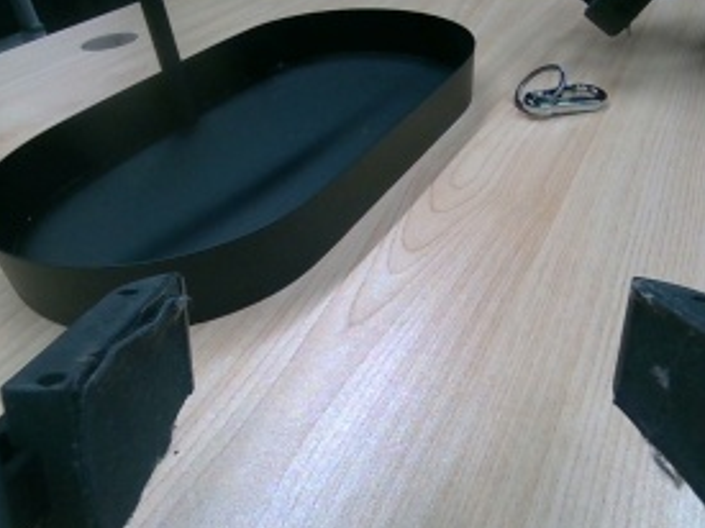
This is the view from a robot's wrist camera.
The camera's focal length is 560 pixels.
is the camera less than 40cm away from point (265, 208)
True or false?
true

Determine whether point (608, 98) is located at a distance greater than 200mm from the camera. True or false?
true

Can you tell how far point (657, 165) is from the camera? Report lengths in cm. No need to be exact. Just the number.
26

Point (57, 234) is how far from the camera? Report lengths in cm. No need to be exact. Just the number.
25

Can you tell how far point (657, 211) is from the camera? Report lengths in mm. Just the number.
228

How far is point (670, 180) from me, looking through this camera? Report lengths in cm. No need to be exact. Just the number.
24

